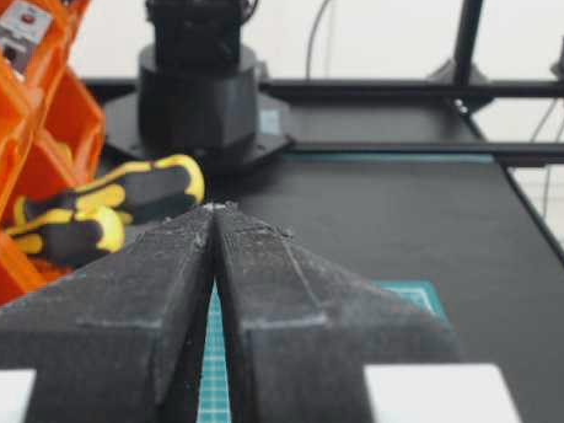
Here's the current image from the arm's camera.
the spot at (358, 210) vs the spot at (495, 69) farther:
the spot at (495, 69)
farther object (the spot at (514, 401) | the spot at (16, 285)):
the spot at (514, 401)
3D dist the spot at (358, 210) to the spot at (295, 224):
2.6 inches
depth of the spot at (295, 224):
27.9 inches
